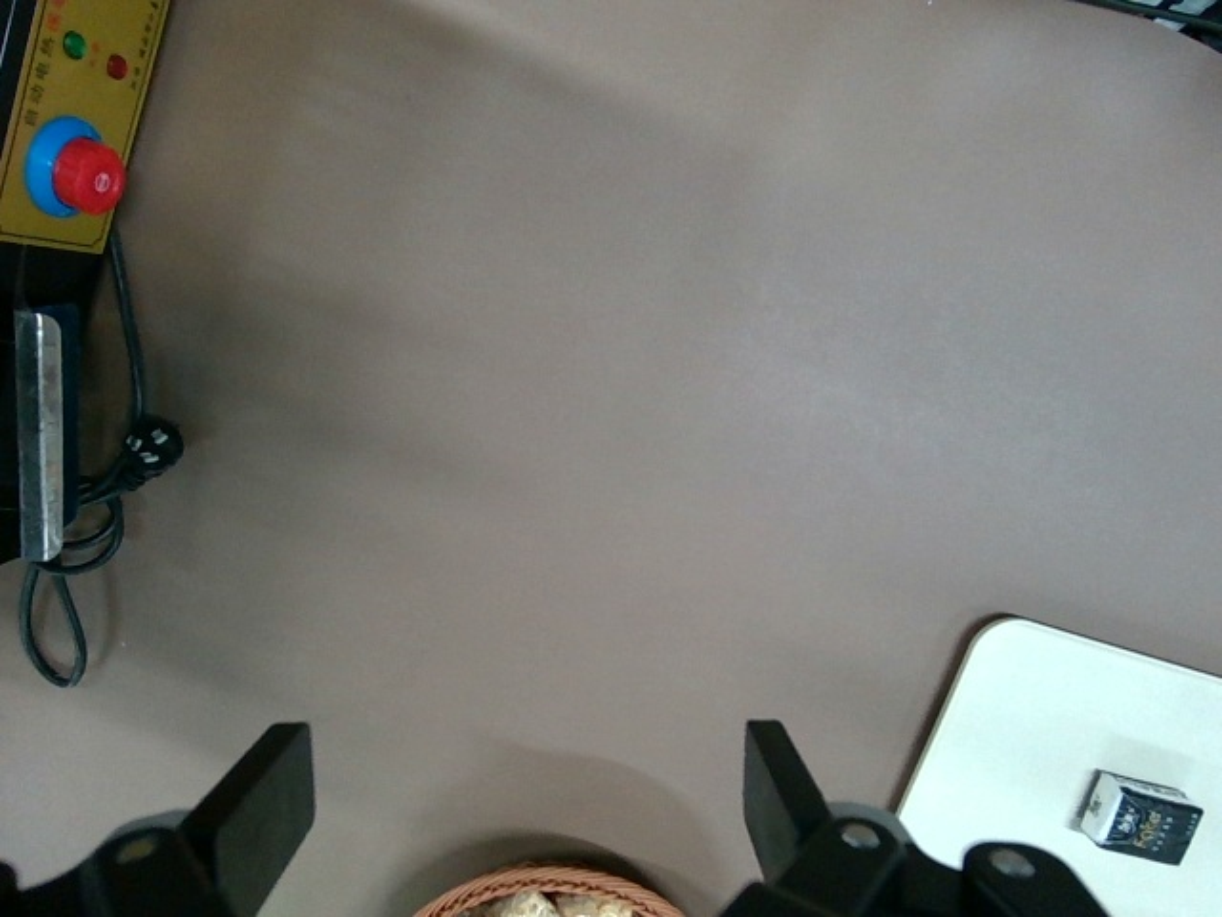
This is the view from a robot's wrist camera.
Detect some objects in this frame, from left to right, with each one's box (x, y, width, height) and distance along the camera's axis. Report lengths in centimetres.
- yellow black control box: [0, 0, 170, 254], 42.7 cm
- black power cord: [19, 229, 164, 459], 50.0 cm
- wicker basket: [414, 864, 270, 53], 53.4 cm
- white rectangular board: [899, 619, 323, 298], 54.5 cm
- small black white box: [1081, 770, 122, 95], 53.2 cm

